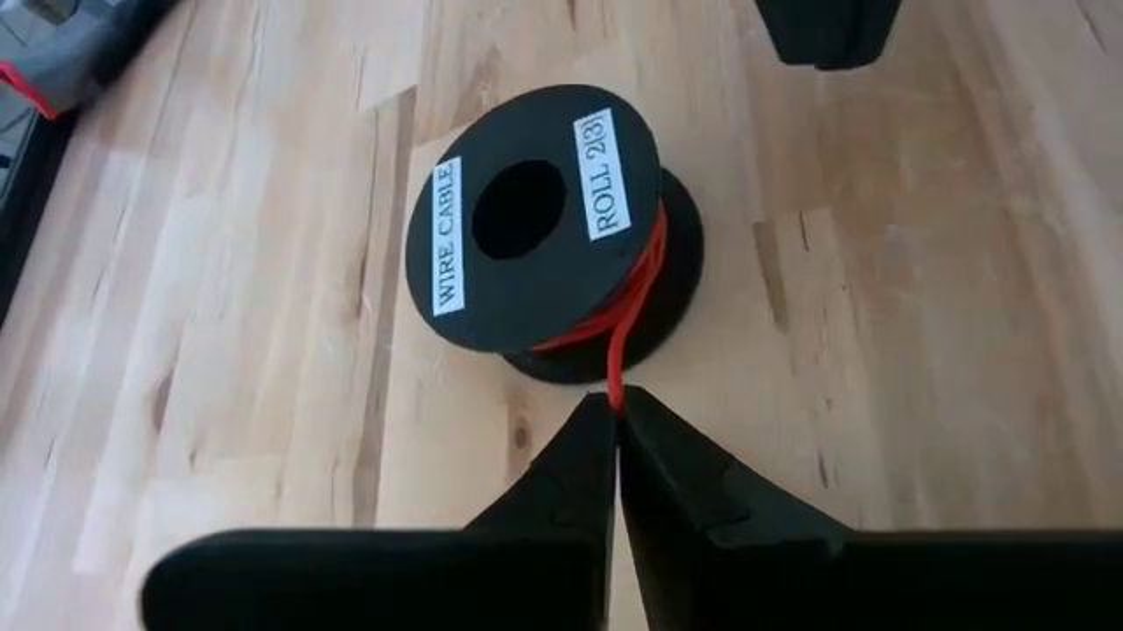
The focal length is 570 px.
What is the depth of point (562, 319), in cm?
11.6
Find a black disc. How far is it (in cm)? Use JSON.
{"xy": [571, 365], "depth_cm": 14.9}
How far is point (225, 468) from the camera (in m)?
0.21
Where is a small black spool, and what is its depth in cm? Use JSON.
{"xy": [532, 260], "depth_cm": 12.4}
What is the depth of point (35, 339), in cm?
34.4
